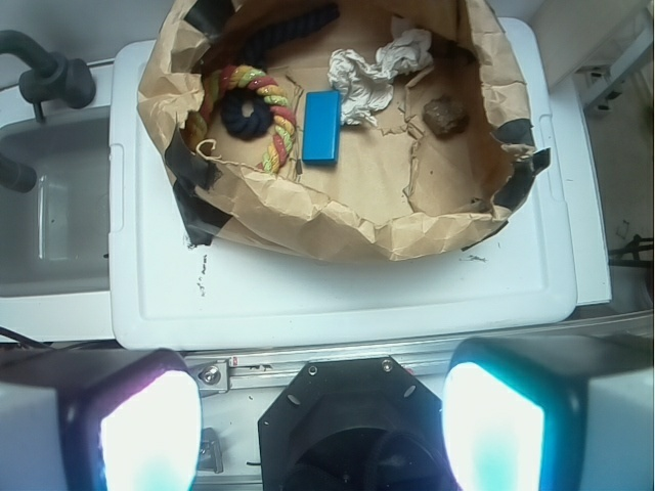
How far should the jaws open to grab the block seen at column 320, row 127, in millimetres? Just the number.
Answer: 30
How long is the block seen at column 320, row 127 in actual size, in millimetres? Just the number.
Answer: 65
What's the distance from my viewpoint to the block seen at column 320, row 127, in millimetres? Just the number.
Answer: 290
